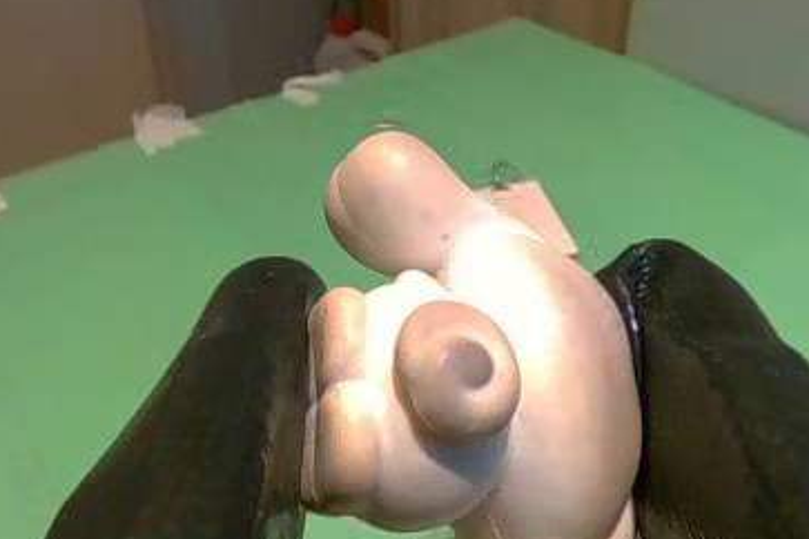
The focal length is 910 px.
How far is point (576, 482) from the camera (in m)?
0.080
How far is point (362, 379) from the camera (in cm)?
8.2
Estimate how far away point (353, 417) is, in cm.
7.9
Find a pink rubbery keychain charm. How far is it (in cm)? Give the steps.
Position in the image: (475, 410)
Edges: (309, 428), (638, 446)
Span in pixels = sqrt((638 - 309)^2 + (446 - 428)^2) = 329 px
Actual span ≈ 3.0 cm
Depth = focal length * actual span / span in pixels = 910 * 3.0 / 329 = 8.3 cm
